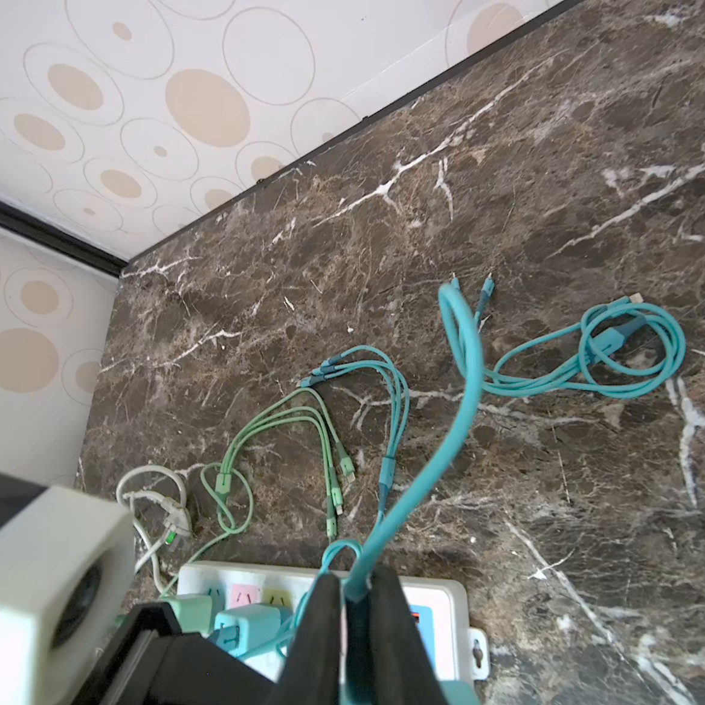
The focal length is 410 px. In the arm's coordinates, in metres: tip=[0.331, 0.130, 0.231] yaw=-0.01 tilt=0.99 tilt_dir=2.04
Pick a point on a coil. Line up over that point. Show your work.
Coil: pixel (618, 357)
Going straight down, the gripper lands at: (553, 556)
Error right in the image ~ 0.059 m
Error up in the image ~ 0.115 m
Image right, in the arm's axes = (cos(yaw), sin(yaw)) = (cos(-0.01), sin(-0.01)) = (1.000, -0.010)
Image up, in the arm's axes = (-sin(yaw), cos(yaw)) = (0.010, 1.000)
Move = error right * image right + error up * image up = 0.059 * (1.000, -0.010) + 0.115 * (0.010, 1.000) = (0.060, 0.114) m
Target = tip + move = (0.331, 0.130) + (0.060, 0.114) = (0.391, 0.244) m
Length of the move = sqrt(0.060**2 + 0.114**2) = 0.129 m
Lined up already (within 0.02 m)? 0.129 >= 0.02, so no
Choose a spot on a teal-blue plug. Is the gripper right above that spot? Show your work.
Teal-blue plug: pixel (244, 627)
Going straight down, the gripper lands at: (553, 556)
Error right in the image ~ -0.200 m
Error up in the image ~ -0.048 m
Image right, in the arm's axes = (cos(yaw), sin(yaw)) = (cos(-0.01), sin(-0.01)) = (1.000, -0.010)
Image up, in the arm's axes = (-sin(yaw), cos(yaw)) = (0.010, 1.000)
Move = error right * image right + error up * image up = -0.200 * (1.000, -0.010) + (-0.048) * (0.010, 1.000) = (-0.200, -0.046) m
Target = tip + move = (0.331, 0.130) + (-0.200, -0.046) = (0.131, 0.084) m
Length of the move = sqrt((-0.200)**2 + (-0.046)**2) = 0.205 m
Lined up (within 0.02 m)? 0.205 >= 0.02, so no
